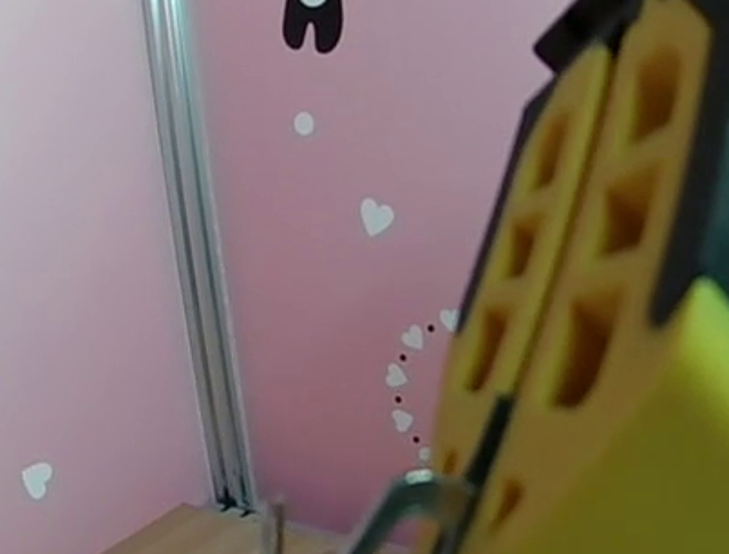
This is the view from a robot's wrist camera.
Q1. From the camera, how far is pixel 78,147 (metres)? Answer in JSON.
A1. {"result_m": 0.709}

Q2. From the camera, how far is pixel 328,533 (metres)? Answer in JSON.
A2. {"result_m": 0.835}

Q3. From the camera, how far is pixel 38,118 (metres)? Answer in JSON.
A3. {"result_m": 0.666}

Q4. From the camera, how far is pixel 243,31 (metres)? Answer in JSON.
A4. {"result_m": 0.756}

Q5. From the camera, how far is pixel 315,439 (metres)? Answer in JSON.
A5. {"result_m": 0.819}

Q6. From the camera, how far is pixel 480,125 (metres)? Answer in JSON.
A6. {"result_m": 0.656}

